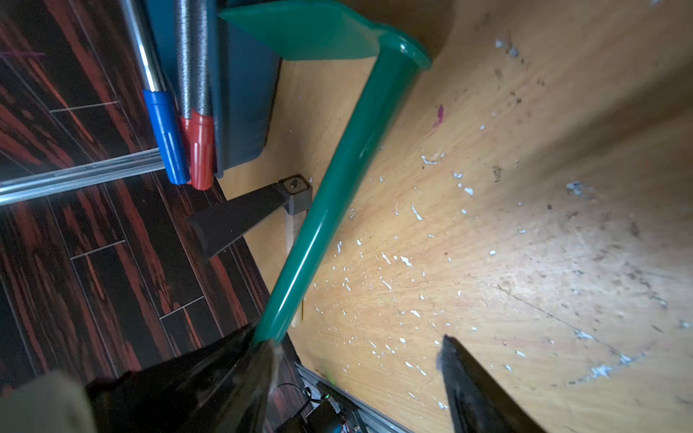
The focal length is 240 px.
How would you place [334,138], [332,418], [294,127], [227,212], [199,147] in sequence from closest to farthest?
1. [334,138]
2. [227,212]
3. [294,127]
4. [199,147]
5. [332,418]

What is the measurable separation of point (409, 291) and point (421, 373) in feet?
0.297

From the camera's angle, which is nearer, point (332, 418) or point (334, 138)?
point (334, 138)

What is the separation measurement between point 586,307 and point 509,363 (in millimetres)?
66

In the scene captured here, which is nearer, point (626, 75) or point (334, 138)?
point (626, 75)

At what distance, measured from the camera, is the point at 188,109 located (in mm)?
296

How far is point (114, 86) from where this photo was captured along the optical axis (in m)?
0.527

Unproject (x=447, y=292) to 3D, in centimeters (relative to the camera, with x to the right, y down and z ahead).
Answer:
(7.1, 5.3, 17.7)

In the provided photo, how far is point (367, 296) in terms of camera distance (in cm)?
27.0

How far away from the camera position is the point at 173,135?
30.1cm

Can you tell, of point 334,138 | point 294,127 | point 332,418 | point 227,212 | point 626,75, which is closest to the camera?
point 626,75

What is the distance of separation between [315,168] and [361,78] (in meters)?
0.113

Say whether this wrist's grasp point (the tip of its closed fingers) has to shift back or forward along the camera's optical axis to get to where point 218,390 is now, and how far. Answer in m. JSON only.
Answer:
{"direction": "back", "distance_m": 0.025}

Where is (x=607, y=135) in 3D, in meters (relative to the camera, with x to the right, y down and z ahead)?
(0.095, -0.027, 0.089)

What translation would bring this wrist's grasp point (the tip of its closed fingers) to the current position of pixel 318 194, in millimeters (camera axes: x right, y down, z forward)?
(-20, -62, 54)

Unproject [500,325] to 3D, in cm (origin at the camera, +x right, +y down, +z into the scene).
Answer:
(9.4, 6.5, 15.2)

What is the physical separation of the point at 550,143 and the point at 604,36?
0.035 m

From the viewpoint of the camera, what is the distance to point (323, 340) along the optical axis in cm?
46.0

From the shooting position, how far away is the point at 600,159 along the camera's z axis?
9.3cm

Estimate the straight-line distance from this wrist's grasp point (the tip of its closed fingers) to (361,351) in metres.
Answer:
0.276

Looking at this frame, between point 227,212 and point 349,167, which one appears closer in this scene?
point 349,167

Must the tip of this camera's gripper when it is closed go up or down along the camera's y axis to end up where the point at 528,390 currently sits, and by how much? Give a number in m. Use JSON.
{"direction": "down", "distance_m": 0.052}

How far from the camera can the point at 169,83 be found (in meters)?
0.285

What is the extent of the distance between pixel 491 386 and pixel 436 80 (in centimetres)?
13.0

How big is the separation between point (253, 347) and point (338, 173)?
0.292 ft

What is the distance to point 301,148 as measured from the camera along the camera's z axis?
0.273m

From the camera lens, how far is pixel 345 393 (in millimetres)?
461
